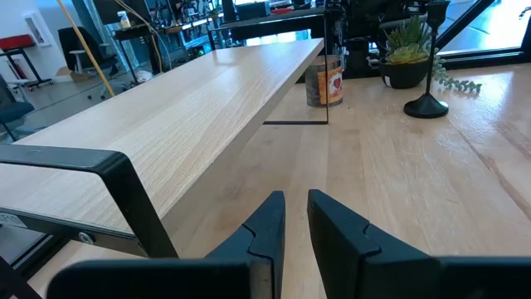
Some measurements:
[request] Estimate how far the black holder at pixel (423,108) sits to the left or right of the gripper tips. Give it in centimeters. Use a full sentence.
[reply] The side offset from the fingertips to the black holder at pixel (423,108) works out to 25.5 centimeters to the right.
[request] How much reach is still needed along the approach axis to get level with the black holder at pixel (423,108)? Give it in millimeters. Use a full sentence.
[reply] The axial distance from the jaws to the black holder at pixel (423,108) is 359 millimeters.
